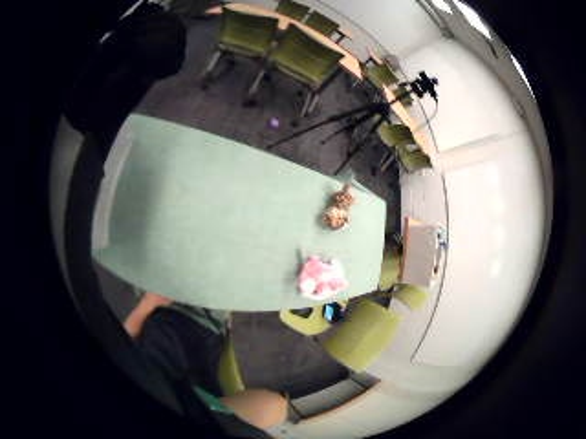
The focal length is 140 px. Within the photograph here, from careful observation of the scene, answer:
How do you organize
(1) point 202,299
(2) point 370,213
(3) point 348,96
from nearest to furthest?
(1) point 202,299, (2) point 370,213, (3) point 348,96

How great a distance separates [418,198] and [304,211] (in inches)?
104.57

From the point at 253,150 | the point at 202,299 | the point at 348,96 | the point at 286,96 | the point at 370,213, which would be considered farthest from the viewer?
the point at 348,96

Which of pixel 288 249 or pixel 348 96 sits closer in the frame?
pixel 288 249

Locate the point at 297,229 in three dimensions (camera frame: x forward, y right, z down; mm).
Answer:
(410, 0, 55)

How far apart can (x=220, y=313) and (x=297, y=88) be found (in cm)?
230.9

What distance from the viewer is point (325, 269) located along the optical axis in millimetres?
348

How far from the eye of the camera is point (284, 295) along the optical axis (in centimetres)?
36.7

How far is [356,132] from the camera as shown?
5.432 ft

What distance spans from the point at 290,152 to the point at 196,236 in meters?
1.20

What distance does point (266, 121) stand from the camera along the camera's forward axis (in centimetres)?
119.4

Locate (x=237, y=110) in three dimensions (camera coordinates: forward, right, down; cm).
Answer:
(106.5, -57.9, -97.0)

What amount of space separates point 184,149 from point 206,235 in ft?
0.76

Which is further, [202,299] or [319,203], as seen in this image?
[319,203]

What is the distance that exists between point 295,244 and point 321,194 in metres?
0.19

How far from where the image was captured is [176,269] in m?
0.24

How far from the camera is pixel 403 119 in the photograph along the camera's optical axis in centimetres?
95.1

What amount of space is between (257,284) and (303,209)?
254 millimetres

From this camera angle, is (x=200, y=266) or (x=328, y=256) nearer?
(x=200, y=266)

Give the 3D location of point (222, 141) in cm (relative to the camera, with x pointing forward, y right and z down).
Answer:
(32.1, -20.3, -19.0)

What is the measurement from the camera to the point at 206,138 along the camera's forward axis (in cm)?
29.9

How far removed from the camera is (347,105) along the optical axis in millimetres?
1864

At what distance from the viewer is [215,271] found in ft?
0.95
